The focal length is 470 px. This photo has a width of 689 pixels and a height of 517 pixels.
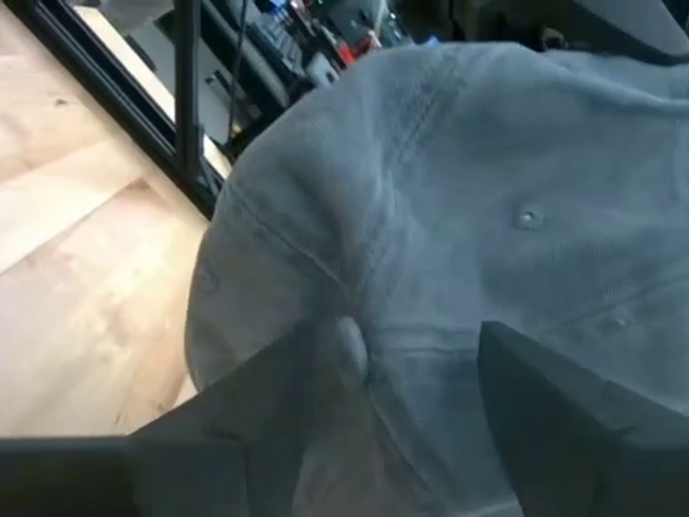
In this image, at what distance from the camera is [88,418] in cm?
27.5

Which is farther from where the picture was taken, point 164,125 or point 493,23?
point 164,125

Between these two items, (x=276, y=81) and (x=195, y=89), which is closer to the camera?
(x=195, y=89)

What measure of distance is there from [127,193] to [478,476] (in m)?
0.42

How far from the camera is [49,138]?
389mm

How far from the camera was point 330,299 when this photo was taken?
0.11 m

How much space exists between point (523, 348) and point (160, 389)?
12.04 inches

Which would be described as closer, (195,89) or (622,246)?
(622,246)

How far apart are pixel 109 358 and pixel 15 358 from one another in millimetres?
61

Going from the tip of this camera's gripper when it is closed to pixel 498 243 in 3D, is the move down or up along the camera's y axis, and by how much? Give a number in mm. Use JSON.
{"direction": "up", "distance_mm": 23}

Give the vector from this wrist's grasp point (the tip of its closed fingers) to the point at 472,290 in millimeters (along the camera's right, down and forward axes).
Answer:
(17, -11, 3)

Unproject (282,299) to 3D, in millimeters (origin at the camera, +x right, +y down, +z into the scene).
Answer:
(-15, 10, 113)

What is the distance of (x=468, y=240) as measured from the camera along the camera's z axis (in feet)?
0.38

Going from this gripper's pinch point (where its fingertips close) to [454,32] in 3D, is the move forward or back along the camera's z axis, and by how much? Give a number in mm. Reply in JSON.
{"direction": "forward", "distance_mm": 140}

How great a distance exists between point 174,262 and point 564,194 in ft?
1.26

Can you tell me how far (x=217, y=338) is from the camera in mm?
119

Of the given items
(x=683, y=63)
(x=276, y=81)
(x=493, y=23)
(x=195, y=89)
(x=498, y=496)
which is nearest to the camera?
(x=498, y=496)

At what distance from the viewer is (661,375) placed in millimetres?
110

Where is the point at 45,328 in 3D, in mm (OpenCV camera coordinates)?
(-183, 43, 287)

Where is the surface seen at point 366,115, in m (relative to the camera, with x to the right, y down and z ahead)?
(0.005, -0.035, 0.113)

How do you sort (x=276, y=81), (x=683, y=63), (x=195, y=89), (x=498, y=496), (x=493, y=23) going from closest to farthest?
(x=498, y=496), (x=683, y=63), (x=493, y=23), (x=195, y=89), (x=276, y=81)

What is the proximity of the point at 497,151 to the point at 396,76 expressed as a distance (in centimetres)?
3.3

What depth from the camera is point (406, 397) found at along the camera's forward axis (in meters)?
0.10

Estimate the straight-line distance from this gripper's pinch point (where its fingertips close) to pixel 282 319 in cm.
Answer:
2.9

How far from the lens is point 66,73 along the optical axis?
46.8cm

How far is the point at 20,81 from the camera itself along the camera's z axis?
1.316 feet
